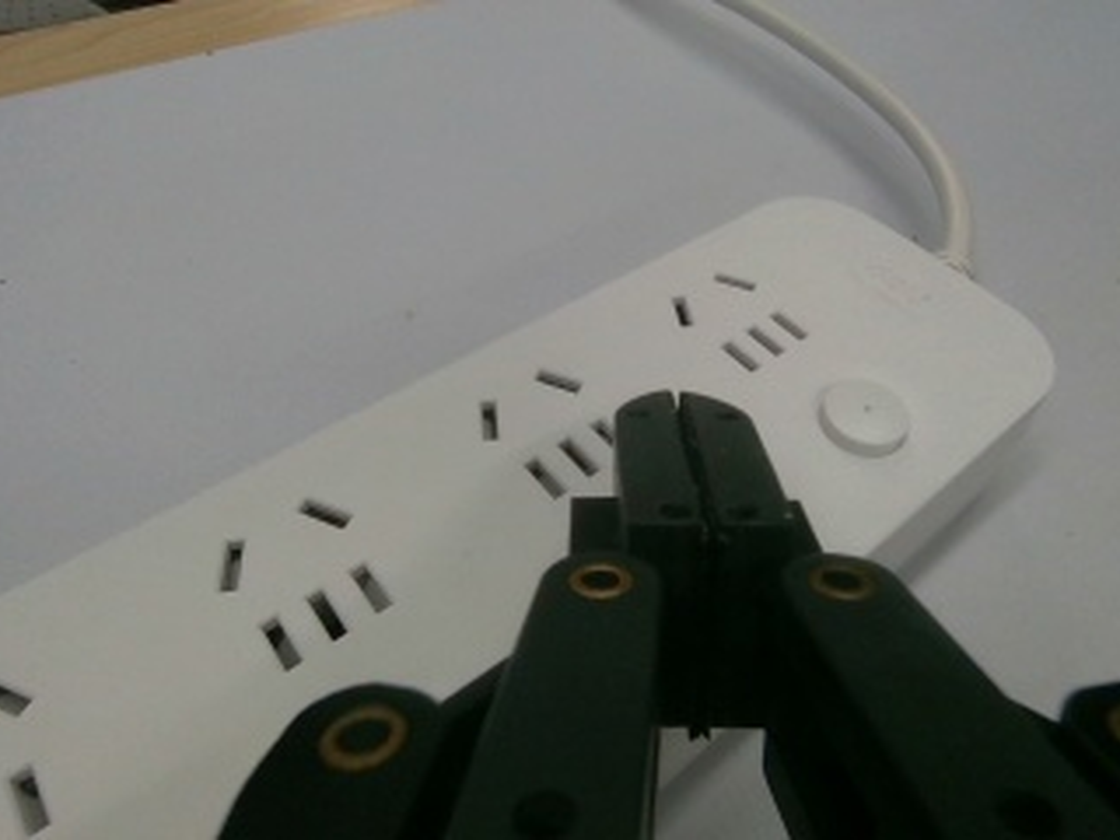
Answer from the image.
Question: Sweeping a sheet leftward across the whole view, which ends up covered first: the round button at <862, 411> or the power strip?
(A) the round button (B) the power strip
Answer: A

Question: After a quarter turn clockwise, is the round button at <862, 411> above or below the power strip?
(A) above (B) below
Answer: B

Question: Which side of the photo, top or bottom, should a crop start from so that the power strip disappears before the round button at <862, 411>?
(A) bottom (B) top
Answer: A

